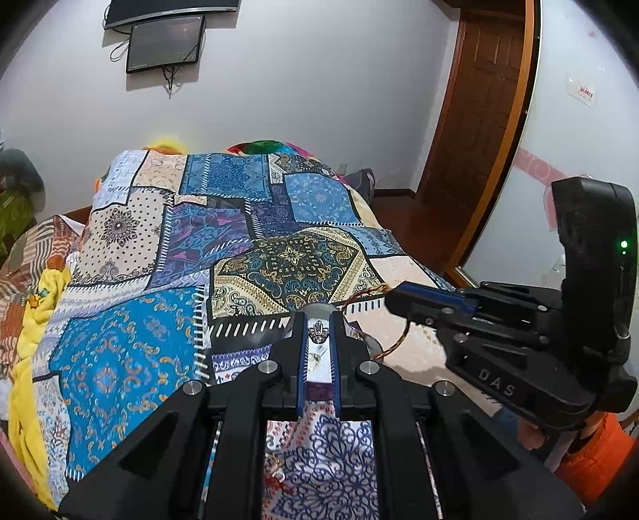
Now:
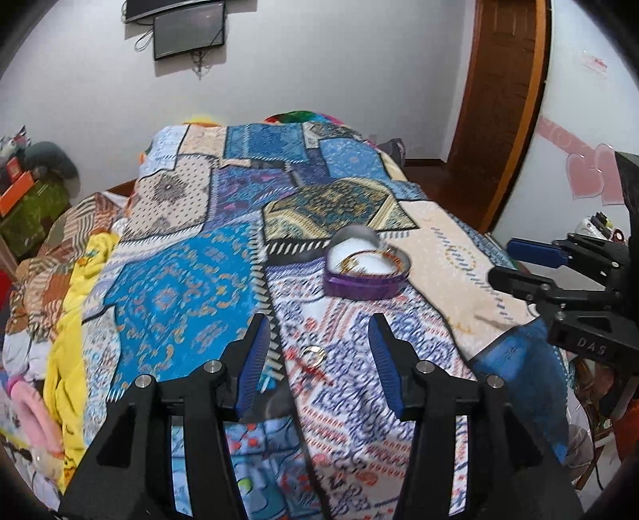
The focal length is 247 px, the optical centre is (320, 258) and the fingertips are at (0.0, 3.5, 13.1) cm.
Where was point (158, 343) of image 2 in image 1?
[103, 435]
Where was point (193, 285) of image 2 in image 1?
[132, 370]
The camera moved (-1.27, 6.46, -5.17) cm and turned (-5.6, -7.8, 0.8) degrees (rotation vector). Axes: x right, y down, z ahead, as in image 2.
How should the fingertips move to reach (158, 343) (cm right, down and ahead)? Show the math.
In image 1: (103, 435)
Lens distortion: too large to triangulate
Estimated depth ≈ 20.2 cm
Right of the camera ≈ -16.6 cm
Down from the camera ≈ 8.8 cm
From the fingertips = (right, down, depth) − fingertips = (-16.6, 8.8, 20.2) − (0.0, 3.5, 13.1) = (-16.6, 5.3, 7.1) cm
Between the fingers? no
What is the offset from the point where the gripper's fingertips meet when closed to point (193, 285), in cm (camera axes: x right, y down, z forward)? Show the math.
In image 1: (132, 370)
Lens distortion: too large to triangulate
Estimated depth ≈ 26.1 cm
Right of the camera ≈ -14.9 cm
Down from the camera ≈ 3.2 cm
From the fingertips = (right, down, depth) − fingertips = (-14.9, 3.2, 26.1) − (0.0, 3.5, 13.1) = (-14.9, -0.3, 13.0) cm
Between the fingers? no
